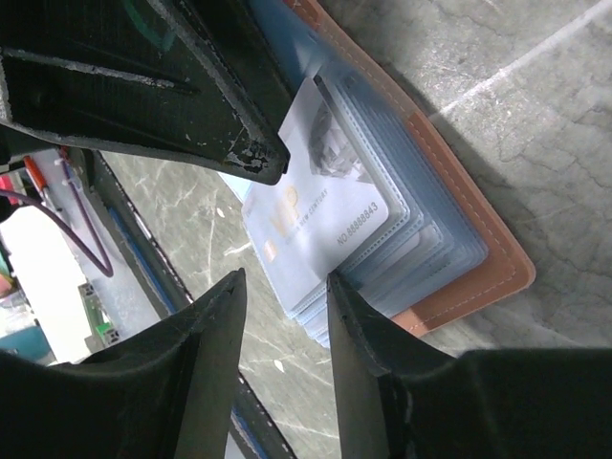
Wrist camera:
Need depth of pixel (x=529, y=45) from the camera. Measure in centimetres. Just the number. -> 9.6
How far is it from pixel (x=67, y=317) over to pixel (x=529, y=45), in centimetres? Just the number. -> 301.6
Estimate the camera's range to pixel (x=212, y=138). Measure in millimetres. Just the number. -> 128
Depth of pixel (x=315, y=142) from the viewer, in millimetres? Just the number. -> 133
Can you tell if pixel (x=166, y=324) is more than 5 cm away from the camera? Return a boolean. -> true
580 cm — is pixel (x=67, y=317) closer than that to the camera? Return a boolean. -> true
